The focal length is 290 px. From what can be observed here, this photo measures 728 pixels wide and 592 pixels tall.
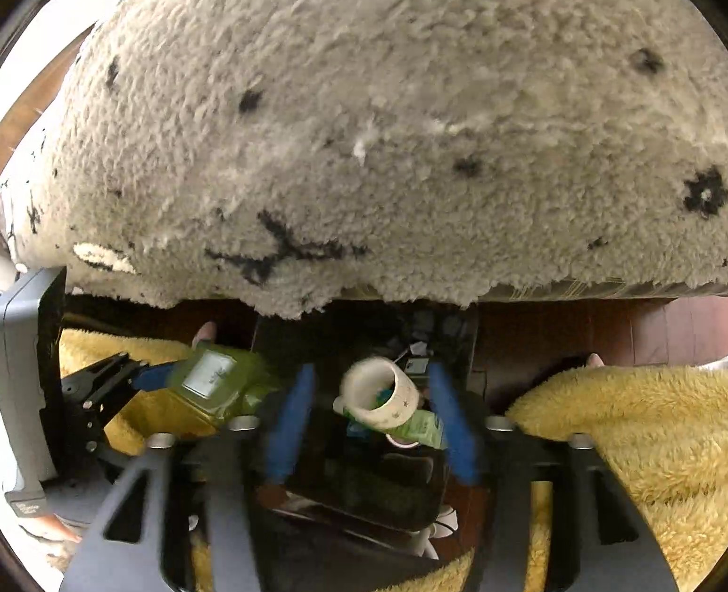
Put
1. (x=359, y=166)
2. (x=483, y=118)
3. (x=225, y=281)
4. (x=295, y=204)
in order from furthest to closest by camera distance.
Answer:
(x=225, y=281), (x=295, y=204), (x=359, y=166), (x=483, y=118)

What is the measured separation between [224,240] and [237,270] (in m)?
0.035

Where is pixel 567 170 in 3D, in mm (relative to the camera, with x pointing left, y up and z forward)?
(-59, 37, 63)

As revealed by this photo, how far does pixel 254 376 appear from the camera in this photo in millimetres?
142

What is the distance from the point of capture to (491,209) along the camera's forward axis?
0.087 m

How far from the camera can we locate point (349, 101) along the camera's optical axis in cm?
6.1

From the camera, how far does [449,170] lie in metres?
0.077

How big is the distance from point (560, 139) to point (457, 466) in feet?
0.315

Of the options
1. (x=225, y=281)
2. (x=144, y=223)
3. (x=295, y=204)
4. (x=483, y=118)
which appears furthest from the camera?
(x=225, y=281)

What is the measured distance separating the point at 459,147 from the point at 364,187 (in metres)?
0.034

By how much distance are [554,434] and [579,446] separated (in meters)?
0.163

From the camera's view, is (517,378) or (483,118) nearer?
(483,118)

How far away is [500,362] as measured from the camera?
0.336 m

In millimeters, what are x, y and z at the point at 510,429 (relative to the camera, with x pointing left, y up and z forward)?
(-44, -40, 73)

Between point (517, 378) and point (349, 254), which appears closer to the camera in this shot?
point (349, 254)

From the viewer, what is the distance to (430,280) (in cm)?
13.7

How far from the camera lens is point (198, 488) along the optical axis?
0.057m

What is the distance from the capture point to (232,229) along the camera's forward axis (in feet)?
0.413

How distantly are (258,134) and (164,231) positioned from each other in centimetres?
10.1

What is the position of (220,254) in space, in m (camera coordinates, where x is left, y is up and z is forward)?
(0.083, 0.024, 0.152)

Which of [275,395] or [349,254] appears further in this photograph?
[349,254]

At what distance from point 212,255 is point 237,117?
0.348ft

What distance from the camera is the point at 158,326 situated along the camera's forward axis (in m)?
0.561
